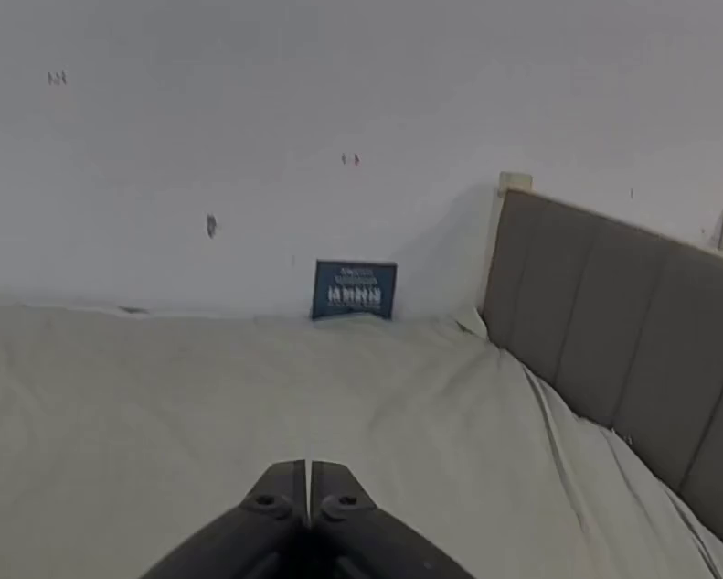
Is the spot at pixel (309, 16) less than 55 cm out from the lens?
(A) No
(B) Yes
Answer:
(A) No
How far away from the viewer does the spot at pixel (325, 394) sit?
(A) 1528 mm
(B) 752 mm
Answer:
(B) 752 mm
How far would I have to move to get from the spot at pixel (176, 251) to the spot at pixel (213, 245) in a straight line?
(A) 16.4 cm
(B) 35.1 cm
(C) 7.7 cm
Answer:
(C) 7.7 cm
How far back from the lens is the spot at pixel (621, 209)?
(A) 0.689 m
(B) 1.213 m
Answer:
(B) 1.213 m
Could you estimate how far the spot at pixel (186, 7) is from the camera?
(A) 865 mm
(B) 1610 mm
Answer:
(A) 865 mm
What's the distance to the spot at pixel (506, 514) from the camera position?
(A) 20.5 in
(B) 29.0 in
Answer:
(A) 20.5 in
